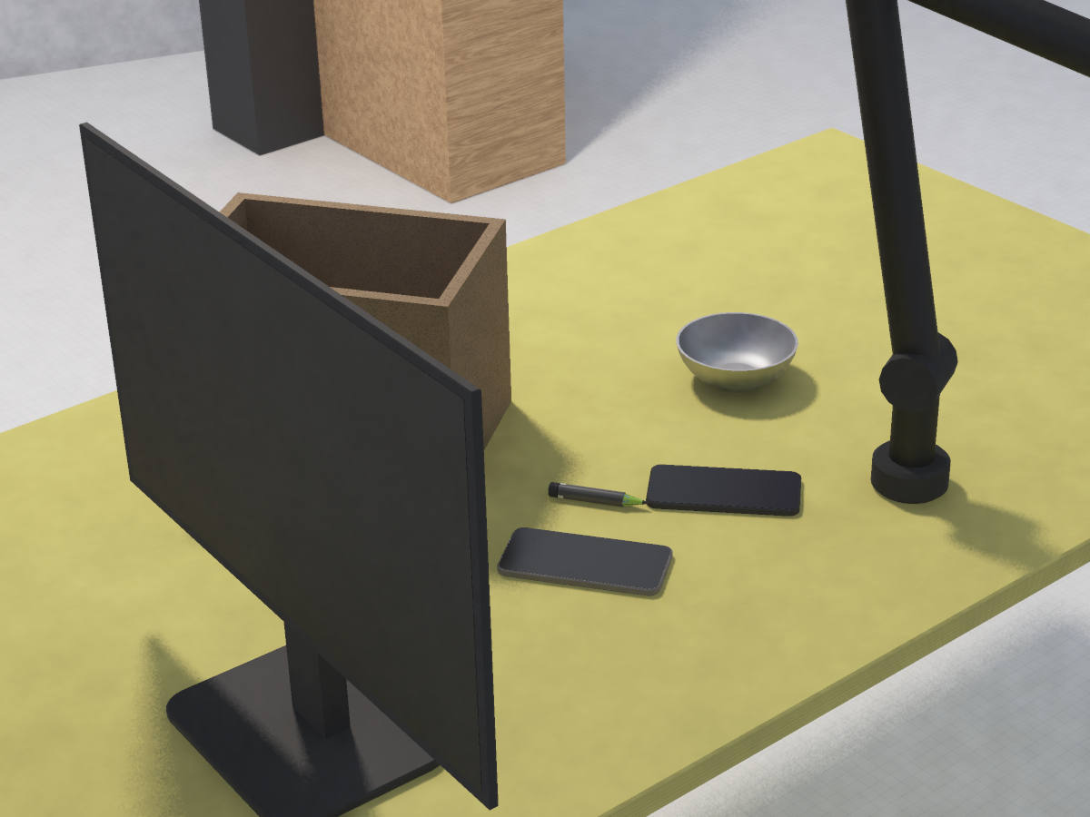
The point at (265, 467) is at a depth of 1.68 metres.
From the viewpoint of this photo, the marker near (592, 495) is 2.11 metres away.
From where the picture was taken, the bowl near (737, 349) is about 2.36 metres away.
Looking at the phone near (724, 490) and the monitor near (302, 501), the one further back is the phone.
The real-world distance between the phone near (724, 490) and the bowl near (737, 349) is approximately 0.29 metres.
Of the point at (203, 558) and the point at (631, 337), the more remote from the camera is the point at (631, 337).
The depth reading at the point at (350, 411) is 1.52 metres.
